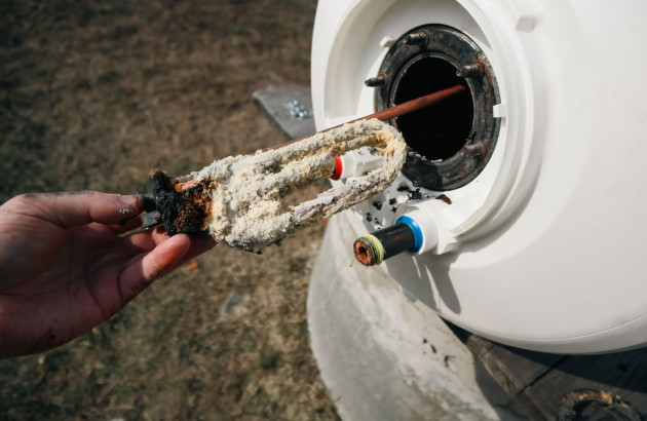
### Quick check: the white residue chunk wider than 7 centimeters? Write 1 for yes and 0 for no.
0

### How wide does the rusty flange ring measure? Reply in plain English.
It measures about 11.8 centimeters.

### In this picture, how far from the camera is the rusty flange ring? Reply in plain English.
Roughly 29.7 centimeters.

